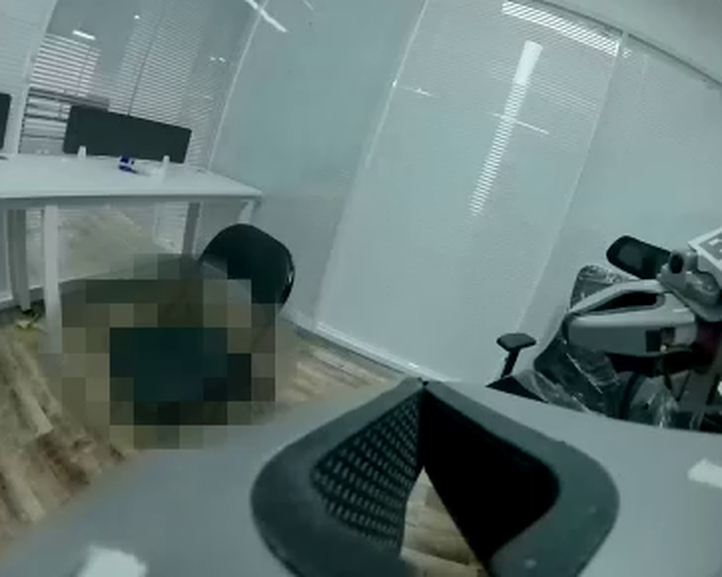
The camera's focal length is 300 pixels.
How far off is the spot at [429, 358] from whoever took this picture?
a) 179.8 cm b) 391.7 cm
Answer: a)
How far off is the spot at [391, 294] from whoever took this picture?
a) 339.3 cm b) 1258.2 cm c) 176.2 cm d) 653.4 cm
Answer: c)
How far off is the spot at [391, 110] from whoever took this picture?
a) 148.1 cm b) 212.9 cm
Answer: a)
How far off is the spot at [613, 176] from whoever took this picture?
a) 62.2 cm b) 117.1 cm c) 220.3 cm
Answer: b)
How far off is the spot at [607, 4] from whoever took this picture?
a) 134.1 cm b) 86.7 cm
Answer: b)
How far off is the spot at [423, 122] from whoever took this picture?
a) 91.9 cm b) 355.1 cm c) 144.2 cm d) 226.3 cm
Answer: c)
